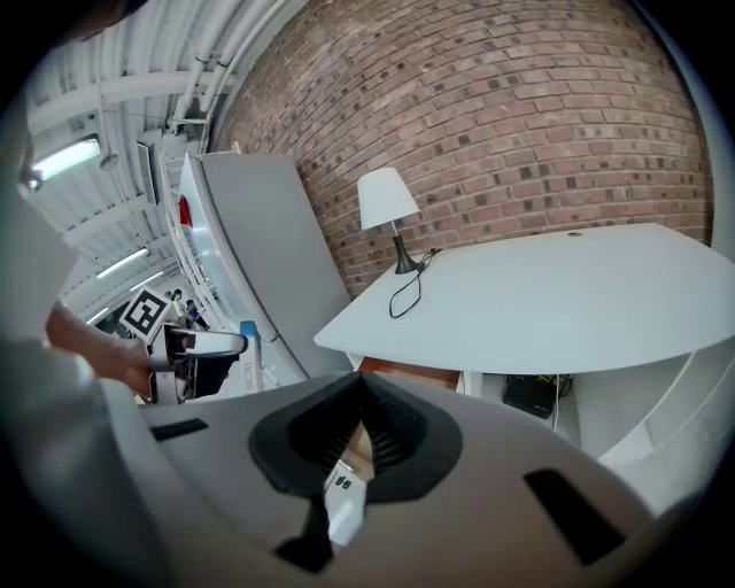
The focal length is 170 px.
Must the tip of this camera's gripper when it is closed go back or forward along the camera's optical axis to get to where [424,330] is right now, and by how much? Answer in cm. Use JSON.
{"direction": "forward", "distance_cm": 20.5}

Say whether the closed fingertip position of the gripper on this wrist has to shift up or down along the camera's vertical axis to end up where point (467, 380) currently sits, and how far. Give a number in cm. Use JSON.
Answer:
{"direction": "down", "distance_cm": 13.3}

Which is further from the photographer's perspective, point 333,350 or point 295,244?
point 333,350

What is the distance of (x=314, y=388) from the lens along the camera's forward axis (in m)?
0.080

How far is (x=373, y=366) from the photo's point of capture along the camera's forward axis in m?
0.538

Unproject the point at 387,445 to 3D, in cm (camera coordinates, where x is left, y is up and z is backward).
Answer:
(-1.2, -8.6, -7.6)

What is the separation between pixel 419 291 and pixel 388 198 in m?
0.303

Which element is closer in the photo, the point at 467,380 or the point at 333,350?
the point at 467,380

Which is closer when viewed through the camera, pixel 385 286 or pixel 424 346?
pixel 424 346

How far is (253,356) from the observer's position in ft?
0.640

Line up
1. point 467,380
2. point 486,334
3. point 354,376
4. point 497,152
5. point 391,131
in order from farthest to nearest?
point 391,131 > point 497,152 > point 467,380 > point 486,334 > point 354,376

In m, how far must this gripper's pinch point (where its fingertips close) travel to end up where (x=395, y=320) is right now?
0.280

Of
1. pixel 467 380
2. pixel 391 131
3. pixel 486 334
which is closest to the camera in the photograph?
pixel 486 334

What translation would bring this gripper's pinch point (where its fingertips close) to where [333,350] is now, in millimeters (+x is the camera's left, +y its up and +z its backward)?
(169, -301, -833)

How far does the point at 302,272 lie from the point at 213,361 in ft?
2.200

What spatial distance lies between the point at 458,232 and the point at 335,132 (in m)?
0.771

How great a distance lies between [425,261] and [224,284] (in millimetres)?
869

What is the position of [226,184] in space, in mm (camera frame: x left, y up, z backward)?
(571, 430, -543)

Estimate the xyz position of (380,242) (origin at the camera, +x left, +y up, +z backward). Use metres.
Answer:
(-0.082, 0.234, -0.881)

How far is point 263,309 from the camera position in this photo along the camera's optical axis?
26.03 inches

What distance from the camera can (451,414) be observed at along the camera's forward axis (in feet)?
0.187

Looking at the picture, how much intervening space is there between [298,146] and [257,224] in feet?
1.954

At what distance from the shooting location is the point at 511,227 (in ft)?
1.768

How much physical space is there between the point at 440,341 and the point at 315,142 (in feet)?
3.590

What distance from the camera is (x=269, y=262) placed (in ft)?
2.296

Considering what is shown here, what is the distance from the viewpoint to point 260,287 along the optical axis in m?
0.657

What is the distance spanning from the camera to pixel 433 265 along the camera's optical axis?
601 mm
